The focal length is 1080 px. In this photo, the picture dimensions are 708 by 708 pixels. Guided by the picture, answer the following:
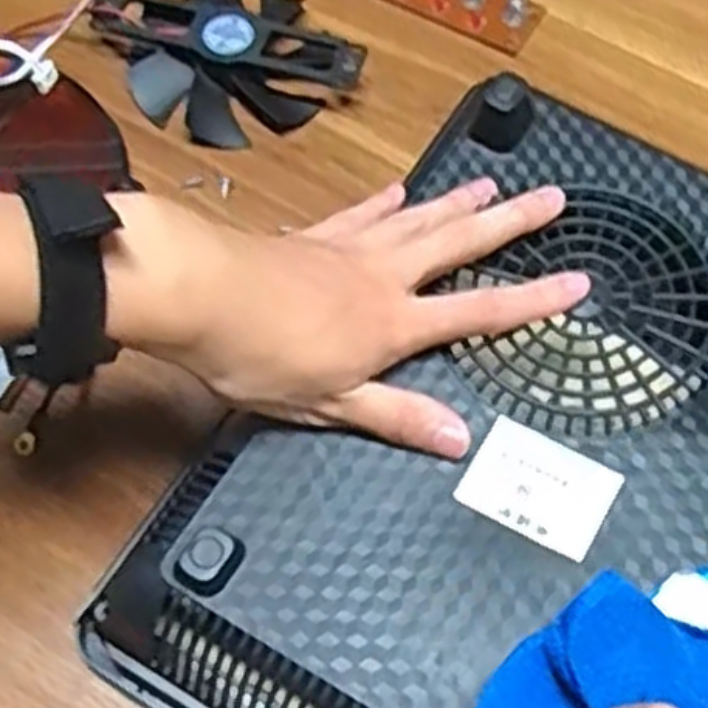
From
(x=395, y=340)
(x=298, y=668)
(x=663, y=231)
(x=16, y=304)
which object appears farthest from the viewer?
(x=663, y=231)

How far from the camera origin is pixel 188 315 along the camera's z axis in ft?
1.204

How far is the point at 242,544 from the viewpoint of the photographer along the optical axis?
0.402 metres

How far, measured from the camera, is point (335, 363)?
0.402 m

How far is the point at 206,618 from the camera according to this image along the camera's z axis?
1.295 feet

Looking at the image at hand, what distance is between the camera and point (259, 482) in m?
0.418

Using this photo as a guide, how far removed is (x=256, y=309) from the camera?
38.3 centimetres

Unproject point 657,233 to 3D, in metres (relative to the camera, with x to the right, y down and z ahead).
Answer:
(0.132, -0.052, 0.473)

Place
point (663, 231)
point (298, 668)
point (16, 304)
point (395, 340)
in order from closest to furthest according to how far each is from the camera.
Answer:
point (16, 304), point (298, 668), point (395, 340), point (663, 231)

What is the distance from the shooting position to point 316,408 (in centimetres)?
41.1

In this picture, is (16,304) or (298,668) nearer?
(16,304)

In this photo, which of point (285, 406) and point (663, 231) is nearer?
point (285, 406)

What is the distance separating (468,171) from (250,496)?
0.616 feet

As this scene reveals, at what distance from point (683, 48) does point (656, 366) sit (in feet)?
0.779

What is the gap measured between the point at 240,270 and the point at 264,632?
130 millimetres

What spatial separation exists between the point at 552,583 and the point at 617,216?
173 mm

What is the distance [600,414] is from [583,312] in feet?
0.152

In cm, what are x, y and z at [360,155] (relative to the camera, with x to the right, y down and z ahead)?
(0.4, -10.1, 57.4)

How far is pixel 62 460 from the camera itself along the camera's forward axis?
476 mm

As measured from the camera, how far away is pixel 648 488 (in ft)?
1.348

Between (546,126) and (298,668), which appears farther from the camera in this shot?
(546,126)

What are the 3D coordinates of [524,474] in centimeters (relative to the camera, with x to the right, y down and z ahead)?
(6.7, 4.7, 41.8)

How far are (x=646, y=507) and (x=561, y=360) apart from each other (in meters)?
0.072
